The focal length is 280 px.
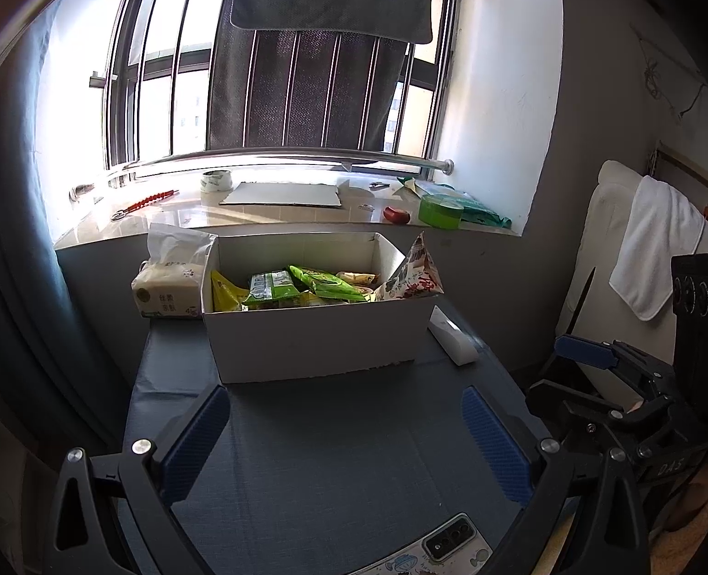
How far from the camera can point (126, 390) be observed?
57.0 centimetres

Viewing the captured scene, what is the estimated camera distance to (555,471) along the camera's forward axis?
0.048 metres

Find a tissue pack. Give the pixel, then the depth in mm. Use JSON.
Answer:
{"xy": [172, 280], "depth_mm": 373}

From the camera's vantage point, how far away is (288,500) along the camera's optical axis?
216mm

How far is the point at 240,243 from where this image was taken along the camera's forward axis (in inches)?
17.01

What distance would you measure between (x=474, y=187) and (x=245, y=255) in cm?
78.4

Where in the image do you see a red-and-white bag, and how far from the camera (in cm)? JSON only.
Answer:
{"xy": [415, 273], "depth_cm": 32.0}

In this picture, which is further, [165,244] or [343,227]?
[343,227]

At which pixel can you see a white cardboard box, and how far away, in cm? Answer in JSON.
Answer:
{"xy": [316, 340], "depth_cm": 32.5}

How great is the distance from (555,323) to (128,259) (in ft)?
4.824

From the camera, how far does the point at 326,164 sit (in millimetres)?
959

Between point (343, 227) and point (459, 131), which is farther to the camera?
point (459, 131)

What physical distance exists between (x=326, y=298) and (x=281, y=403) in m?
0.148

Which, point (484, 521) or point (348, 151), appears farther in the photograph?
point (348, 151)

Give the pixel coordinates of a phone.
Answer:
(426,555)

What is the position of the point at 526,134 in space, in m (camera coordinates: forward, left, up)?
(0.601, -0.489, 0.442)

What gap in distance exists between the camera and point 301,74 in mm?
677

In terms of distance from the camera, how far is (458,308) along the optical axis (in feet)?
2.498

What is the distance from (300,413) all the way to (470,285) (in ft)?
1.922

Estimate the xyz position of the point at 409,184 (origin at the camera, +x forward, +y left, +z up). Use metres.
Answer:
(0.868, -0.181, 0.338)

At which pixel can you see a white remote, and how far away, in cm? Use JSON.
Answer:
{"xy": [452, 335], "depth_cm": 43.5}

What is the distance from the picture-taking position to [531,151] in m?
0.601

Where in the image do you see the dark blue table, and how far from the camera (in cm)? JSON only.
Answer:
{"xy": [330, 445], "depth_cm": 27.9}
